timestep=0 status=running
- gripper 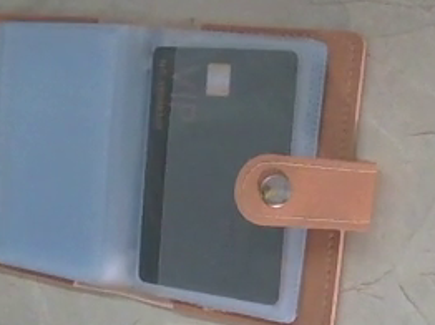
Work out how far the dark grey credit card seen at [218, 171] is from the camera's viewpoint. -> 8.9 inches
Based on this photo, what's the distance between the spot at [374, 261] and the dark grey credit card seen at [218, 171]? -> 2.4 inches
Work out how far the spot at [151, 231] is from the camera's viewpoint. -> 9.3 inches
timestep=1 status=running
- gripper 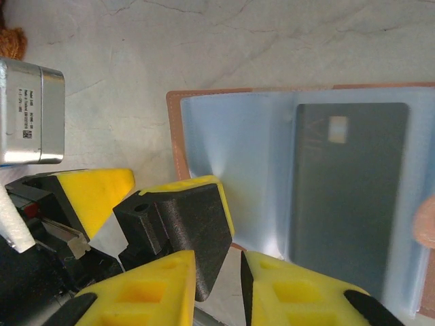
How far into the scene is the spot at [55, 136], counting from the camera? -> 4.7 inches
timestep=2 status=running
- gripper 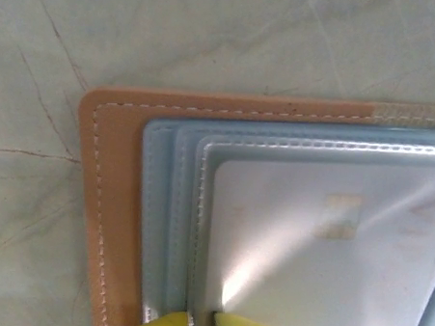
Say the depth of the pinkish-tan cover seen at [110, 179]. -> 3.2 inches
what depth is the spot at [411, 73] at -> 3.2 inches
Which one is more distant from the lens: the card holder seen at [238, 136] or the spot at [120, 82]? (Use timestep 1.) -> The spot at [120, 82]
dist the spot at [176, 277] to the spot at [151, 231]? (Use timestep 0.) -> 0.7 inches
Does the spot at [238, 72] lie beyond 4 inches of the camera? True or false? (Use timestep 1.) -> True
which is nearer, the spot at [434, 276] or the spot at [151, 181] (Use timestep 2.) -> The spot at [151, 181]
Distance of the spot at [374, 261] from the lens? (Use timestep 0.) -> 8.5 inches
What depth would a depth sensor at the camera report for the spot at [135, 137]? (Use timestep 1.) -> 8.7 inches
